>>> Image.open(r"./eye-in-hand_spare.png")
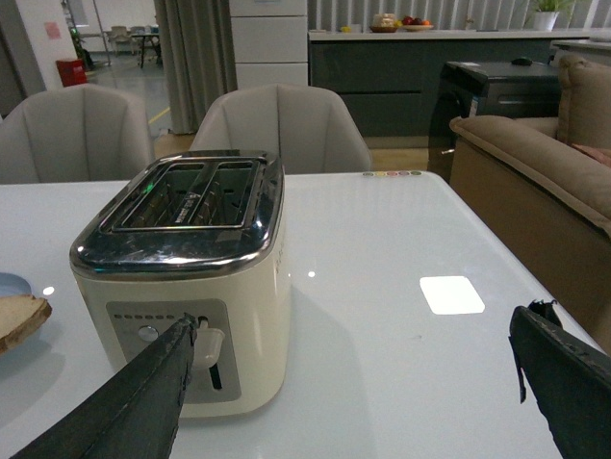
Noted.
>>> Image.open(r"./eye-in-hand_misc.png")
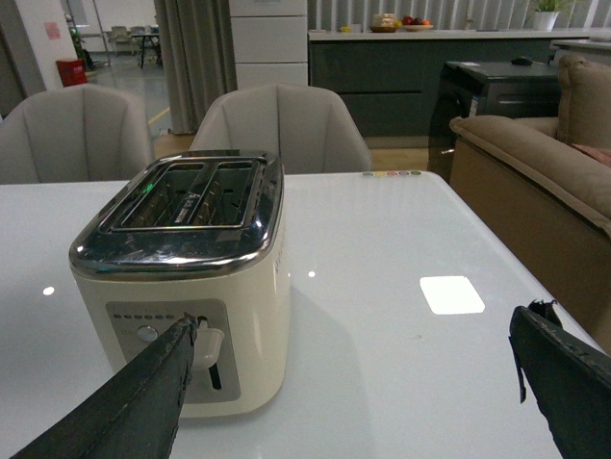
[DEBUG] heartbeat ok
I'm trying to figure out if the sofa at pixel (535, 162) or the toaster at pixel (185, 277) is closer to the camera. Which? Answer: Of the two, the sofa at pixel (535, 162) and the toaster at pixel (185, 277), the one nearest the camera is the toaster.
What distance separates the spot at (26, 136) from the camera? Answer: The distance from the camera to the spot at (26, 136) is 1037 millimeters.
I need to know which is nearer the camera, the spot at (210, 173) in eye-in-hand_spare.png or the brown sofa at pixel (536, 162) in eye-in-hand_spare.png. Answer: Between the spot at (210, 173) in eye-in-hand_spare.png and the brown sofa at pixel (536, 162) in eye-in-hand_spare.png, the one closer to the camera is the spot at (210, 173) in eye-in-hand_spare.png.
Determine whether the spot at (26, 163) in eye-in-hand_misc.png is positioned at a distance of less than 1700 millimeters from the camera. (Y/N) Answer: Y.
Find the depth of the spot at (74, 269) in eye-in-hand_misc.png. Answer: The scene depth at the spot at (74, 269) in eye-in-hand_misc.png is 261 millimeters.
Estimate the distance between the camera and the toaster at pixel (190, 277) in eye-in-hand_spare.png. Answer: The distance between the lens and the toaster at pixel (190, 277) in eye-in-hand_spare.png is 253 millimeters.
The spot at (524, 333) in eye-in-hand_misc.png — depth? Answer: The photo places the spot at (524, 333) in eye-in-hand_misc.png at a depth of 93 millimeters.
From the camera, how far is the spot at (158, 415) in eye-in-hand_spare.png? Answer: The distance between the lens and the spot at (158, 415) in eye-in-hand_spare.png is 79 millimeters.
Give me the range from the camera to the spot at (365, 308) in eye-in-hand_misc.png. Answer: In camera coordinates, the spot at (365, 308) in eye-in-hand_misc.png has a depth of 495 millimeters.
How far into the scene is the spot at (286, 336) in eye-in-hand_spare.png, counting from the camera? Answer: The photo places the spot at (286, 336) in eye-in-hand_spare.png at a depth of 392 millimeters.
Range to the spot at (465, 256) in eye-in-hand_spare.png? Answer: The spot at (465, 256) in eye-in-hand_spare.png appears at a camera distance of 594 millimeters.
